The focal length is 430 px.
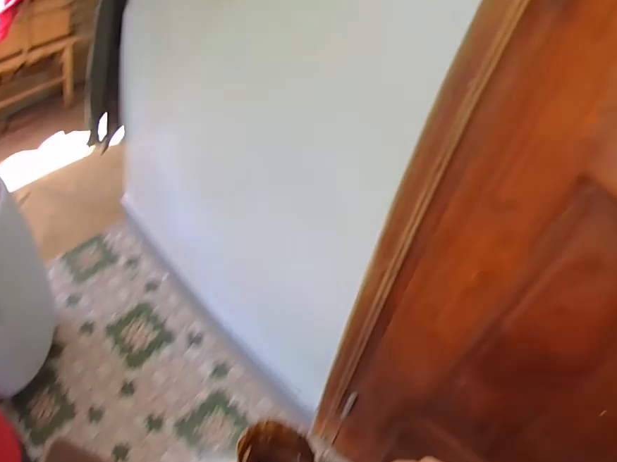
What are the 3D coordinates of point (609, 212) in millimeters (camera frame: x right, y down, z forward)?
(317, -28, 382)

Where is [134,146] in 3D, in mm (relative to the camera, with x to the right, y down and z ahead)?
(-566, -268, 1276)

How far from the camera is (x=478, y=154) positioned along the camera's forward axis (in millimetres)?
474

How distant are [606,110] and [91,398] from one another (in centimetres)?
132.8

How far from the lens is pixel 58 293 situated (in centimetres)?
134.9

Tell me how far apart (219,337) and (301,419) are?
358 millimetres

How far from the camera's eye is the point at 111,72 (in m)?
1.234

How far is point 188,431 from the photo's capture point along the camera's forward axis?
109.0 centimetres

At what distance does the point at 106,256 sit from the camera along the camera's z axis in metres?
1.527

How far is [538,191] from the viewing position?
43.4cm

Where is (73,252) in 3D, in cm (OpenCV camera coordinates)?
(-92.3, 4.8, 148.7)

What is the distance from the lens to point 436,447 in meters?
0.793

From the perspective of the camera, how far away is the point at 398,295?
666mm

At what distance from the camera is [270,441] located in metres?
0.607
